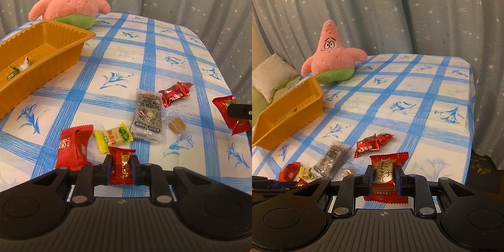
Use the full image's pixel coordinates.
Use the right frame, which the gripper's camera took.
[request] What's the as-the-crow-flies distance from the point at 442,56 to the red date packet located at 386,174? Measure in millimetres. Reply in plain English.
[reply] The actual distance between the point at 442,56 and the red date packet located at 386,174 is close to 582 millimeters.
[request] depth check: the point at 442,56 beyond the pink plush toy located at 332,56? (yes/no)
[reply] yes
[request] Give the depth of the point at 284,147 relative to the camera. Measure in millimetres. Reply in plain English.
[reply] Along the camera's viewing axis, the point at 284,147 is 347 millimeters out.
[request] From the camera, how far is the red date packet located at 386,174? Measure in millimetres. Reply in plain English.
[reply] The red date packet located at 386,174 appears at a camera distance of 130 millimeters.
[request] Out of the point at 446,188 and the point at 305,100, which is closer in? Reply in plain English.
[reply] In the comparison between the point at 446,188 and the point at 305,100, the closer to the camera is the point at 446,188.
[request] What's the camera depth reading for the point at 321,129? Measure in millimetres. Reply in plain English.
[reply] The distance between the lens and the point at 321,129 is 356 millimeters.
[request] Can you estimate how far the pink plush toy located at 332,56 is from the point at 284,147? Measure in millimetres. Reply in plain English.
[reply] The direct distance between the point at 284,147 and the pink plush toy located at 332,56 works out to 328 millimeters.
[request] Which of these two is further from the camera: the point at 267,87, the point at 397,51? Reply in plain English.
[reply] Between the point at 267,87 and the point at 397,51, the greater distance from the camera belongs to the point at 267,87.
